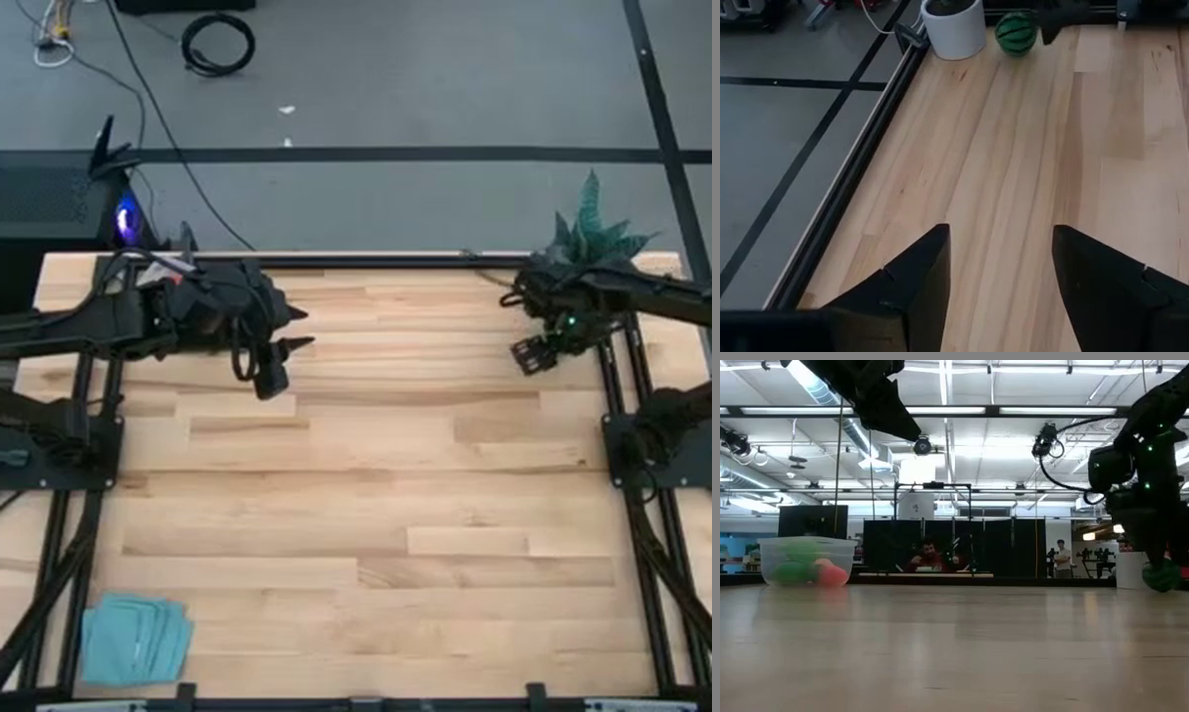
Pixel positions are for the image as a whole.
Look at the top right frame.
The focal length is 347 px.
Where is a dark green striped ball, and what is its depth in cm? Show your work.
Position in the image: (1017, 34)
Endpoints: (1016, 12), (1016, 56)
Size in pixels = 56 - 12 = 44 px
Physical size ≈ 6.1 cm
Depth = focal length · physical size / size in pixels = 347 · 6.1 / 44 = 48.1 cm
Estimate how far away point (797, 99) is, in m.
2.035
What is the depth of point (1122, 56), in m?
0.495
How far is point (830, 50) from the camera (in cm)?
229.0
